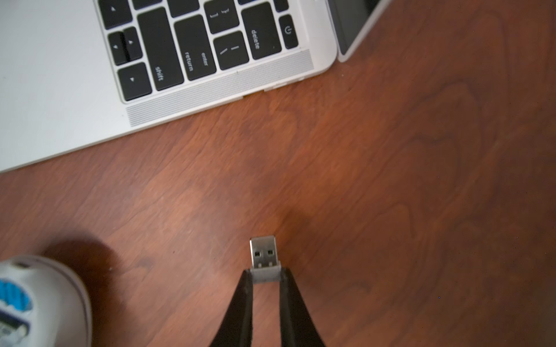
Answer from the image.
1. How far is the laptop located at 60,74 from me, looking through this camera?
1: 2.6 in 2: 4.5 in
2
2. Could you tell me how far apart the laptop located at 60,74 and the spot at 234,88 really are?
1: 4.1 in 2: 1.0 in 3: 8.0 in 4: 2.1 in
1
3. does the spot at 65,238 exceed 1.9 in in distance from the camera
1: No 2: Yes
2
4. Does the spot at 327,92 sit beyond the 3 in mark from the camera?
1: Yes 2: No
1
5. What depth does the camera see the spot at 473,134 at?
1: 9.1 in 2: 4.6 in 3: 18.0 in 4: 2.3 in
2
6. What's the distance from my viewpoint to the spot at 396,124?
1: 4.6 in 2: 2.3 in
1
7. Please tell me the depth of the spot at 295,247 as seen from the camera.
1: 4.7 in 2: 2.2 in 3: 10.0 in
1
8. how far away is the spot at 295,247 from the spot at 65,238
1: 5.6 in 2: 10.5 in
1
